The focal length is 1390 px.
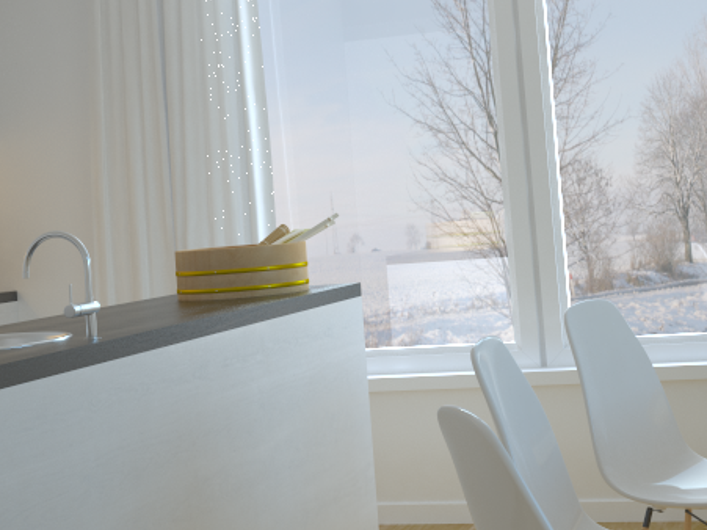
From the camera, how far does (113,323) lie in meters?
3.15

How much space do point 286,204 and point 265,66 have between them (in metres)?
0.55

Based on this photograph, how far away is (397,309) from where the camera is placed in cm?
530

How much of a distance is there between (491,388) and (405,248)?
2701 millimetres

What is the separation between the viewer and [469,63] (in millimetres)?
5161

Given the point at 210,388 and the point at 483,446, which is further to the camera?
the point at 210,388

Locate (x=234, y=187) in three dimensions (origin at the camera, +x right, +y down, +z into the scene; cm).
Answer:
(-45, -30, 528)

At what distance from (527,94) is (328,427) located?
178 cm

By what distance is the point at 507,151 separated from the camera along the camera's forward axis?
5099 millimetres

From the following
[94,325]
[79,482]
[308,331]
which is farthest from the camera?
[308,331]

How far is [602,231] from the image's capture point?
5.04 m

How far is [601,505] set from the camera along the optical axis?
197 inches

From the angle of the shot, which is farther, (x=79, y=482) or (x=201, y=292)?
(x=201, y=292)

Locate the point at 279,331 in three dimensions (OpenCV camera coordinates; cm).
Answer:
(-18, 16, 352)

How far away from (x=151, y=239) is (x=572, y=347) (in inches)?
99.3

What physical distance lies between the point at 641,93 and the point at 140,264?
2.01 m

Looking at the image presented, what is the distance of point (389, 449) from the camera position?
525cm

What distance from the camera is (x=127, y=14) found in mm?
5411

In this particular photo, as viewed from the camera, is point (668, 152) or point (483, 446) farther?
point (668, 152)

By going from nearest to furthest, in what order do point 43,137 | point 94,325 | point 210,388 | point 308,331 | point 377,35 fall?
point 94,325
point 210,388
point 308,331
point 377,35
point 43,137

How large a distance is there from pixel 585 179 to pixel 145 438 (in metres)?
2.66

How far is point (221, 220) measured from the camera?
530cm

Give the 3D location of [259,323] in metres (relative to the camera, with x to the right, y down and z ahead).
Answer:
(-0.23, 0.14, 3.40)
